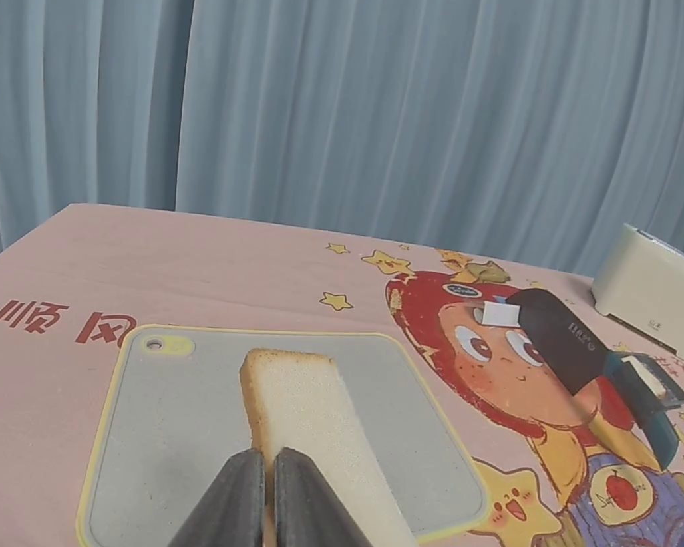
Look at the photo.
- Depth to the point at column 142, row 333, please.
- 25.9 centimeters
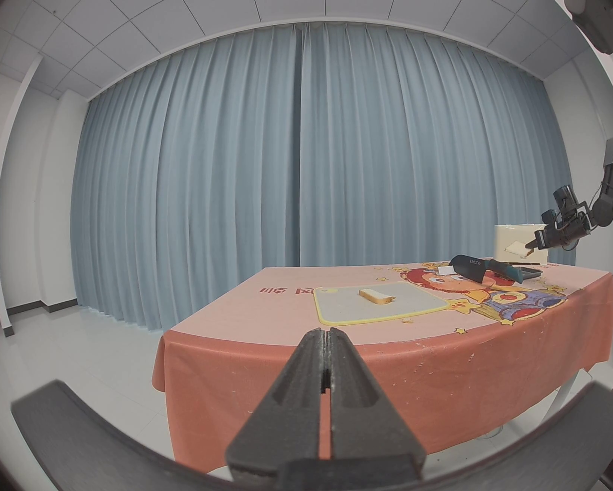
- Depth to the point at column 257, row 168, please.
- 127.8 centimeters
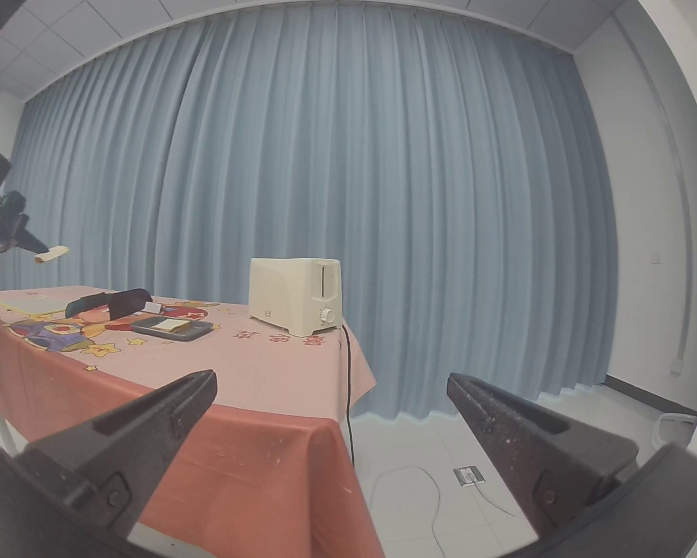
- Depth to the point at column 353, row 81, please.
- 122.5 centimeters
